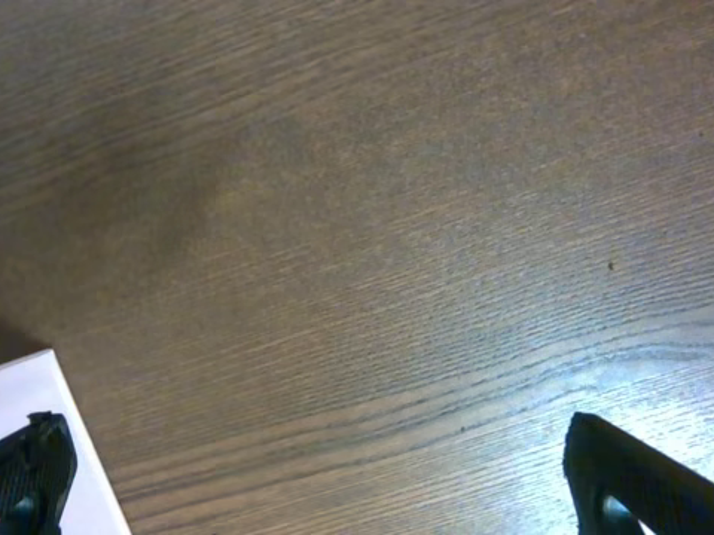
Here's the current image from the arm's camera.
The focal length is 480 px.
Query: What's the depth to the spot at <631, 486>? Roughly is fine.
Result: 8 cm
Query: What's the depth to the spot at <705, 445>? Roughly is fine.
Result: 24 cm
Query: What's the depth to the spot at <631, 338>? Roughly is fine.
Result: 23 cm
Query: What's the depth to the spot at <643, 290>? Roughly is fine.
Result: 23 cm
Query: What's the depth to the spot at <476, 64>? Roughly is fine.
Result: 23 cm
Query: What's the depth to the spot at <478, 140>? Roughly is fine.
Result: 23 cm
